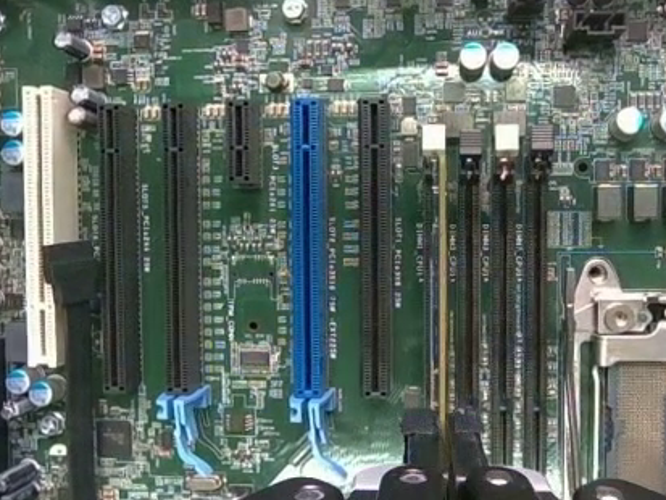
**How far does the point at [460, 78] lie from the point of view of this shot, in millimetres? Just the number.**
191

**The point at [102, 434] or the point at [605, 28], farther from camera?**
point at [102, 434]

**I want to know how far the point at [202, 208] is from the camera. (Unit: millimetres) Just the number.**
207

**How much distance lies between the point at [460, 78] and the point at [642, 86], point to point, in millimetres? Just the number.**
55

